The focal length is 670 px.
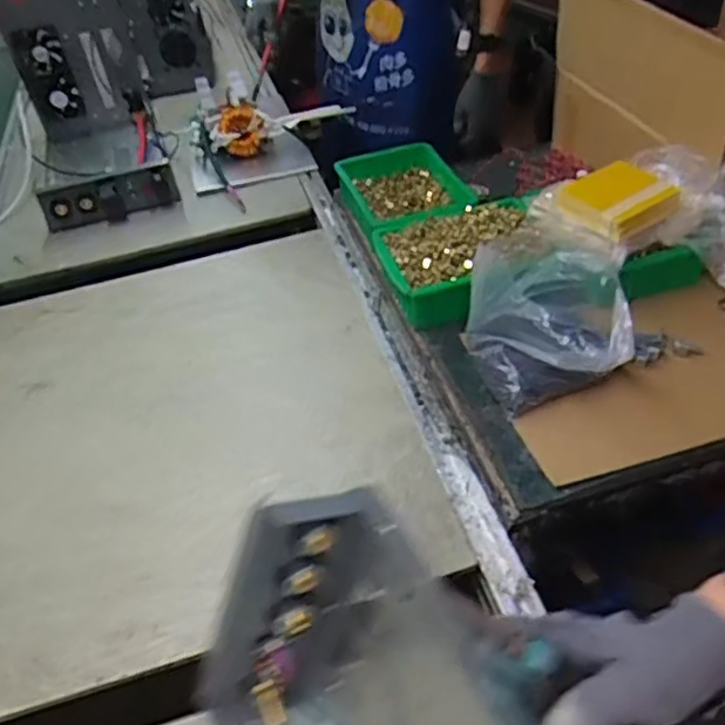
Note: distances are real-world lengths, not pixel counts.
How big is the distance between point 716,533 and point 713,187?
1.721 ft

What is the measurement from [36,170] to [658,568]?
57.90 inches

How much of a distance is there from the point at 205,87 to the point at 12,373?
0.836 m

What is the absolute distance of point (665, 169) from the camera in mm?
943

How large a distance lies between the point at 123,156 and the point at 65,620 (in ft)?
3.781

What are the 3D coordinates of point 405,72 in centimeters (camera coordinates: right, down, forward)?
(9.5, -64.4, 149.0)

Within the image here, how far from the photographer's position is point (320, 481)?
31.24 inches

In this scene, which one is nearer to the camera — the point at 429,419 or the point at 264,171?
the point at 429,419

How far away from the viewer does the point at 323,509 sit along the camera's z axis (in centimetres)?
45.6

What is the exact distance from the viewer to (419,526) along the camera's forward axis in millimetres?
729

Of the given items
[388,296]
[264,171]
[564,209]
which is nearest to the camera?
[564,209]

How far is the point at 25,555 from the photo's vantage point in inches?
29.66

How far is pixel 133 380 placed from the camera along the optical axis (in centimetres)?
95.9

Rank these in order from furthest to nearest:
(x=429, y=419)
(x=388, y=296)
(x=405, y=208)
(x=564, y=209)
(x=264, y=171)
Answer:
(x=264, y=171), (x=405, y=208), (x=388, y=296), (x=564, y=209), (x=429, y=419)

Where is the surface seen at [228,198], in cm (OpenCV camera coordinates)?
(-26.3, -32.1, 131.8)

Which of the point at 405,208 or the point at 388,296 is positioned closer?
the point at 388,296

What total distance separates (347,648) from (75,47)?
4.978 ft

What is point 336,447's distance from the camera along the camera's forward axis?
83.4 cm

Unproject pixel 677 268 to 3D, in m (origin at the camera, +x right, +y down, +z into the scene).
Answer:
(0.434, -0.130, 0.926)

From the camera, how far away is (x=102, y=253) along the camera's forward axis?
1301mm

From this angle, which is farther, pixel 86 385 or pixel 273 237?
pixel 273 237

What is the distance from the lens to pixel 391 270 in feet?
3.128

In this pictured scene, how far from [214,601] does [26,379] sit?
1.638 ft
